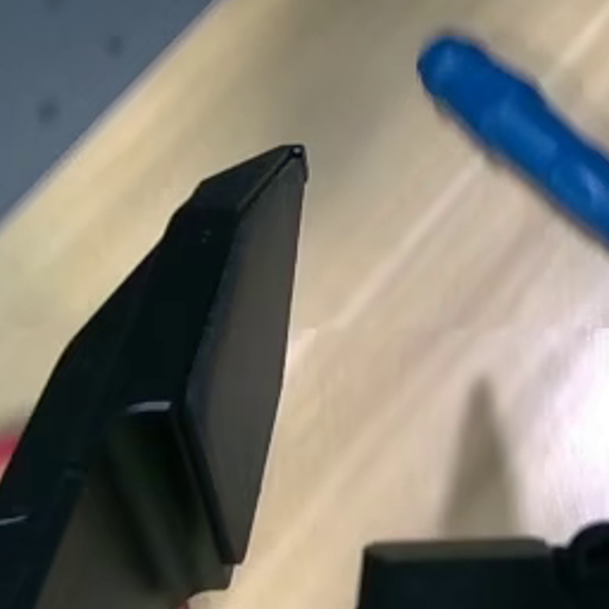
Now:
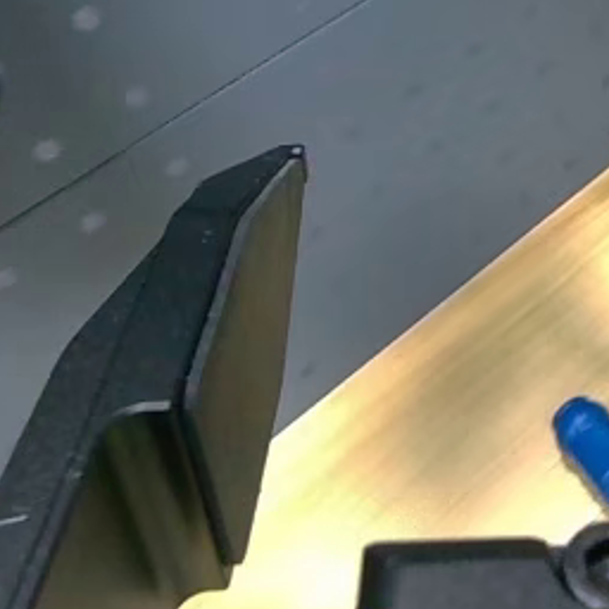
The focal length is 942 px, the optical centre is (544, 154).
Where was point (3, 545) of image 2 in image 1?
on the gripper
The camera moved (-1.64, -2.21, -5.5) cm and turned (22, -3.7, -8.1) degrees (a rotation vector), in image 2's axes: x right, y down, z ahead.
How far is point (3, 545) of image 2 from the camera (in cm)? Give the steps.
Match in image 1: it moves with the camera, so can't triangulate
Estimated depth ≈ 6.6 cm
